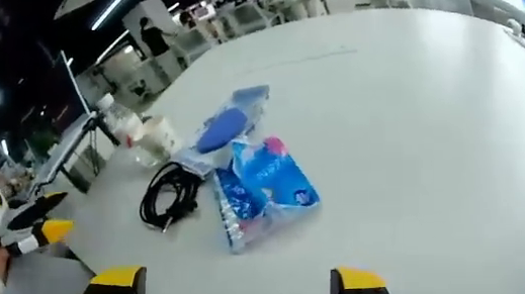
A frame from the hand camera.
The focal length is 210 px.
<question>how wide the blue tissue pack at [249, 185] is?
a. 0.108 metres b. 0.180 metres</question>
<answer>a</answer>
<question>camera to the blue tissue pack at [249, 185] distance pls
a. 0.450 metres b. 0.242 metres</question>
<answer>b</answer>
